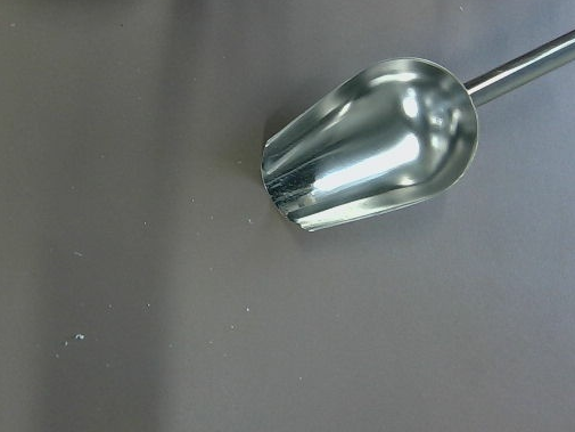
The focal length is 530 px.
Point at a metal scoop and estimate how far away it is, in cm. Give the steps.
Position in the image: (385, 141)
Edge pixels: (399, 59), (467, 166)
Size in the image = √((467 − 399)² + (166 − 59)²) = 127 px
Actual size ≈ 8.5 cm
Depth = focal length × actual size ÷ size in the image = 530 × 8.5 ÷ 127 = 35.5 cm
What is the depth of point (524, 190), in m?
0.389
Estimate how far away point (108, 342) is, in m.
0.368
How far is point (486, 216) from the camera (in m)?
0.386
